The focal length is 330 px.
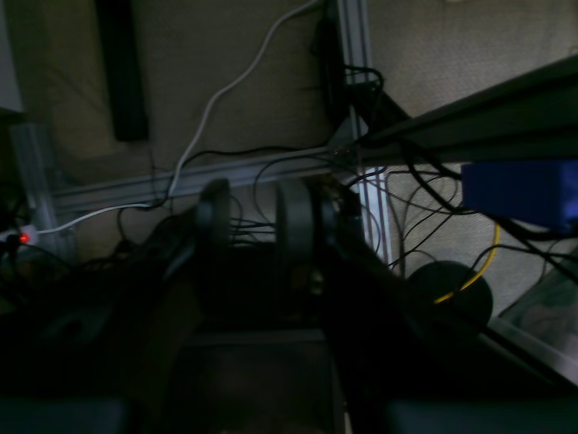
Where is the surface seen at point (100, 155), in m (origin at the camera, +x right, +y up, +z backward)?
(-0.500, 0.163, -0.824)

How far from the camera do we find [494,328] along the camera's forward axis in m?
0.888

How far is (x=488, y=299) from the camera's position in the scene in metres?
0.873

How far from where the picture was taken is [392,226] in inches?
33.74

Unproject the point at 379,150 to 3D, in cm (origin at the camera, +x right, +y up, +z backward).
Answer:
(15.6, 11.7, -59.5)

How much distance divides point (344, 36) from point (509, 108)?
0.617 metres

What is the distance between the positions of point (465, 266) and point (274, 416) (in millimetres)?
670

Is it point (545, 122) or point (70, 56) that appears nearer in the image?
point (545, 122)

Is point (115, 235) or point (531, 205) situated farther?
point (115, 235)

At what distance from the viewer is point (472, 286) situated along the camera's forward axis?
0.869m

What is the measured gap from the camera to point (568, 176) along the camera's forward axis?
0.210 m

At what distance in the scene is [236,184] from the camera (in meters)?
0.819

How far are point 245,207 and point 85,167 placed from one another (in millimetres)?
443

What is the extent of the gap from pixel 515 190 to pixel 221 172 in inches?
26.03

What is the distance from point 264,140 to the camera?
0.826 metres

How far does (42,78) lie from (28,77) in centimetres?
4.1

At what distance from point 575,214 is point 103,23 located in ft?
3.173

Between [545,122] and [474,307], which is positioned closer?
[545,122]

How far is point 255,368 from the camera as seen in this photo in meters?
0.382

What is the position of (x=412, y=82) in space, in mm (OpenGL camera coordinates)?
(311, 341, -864)

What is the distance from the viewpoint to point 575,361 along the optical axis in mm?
707
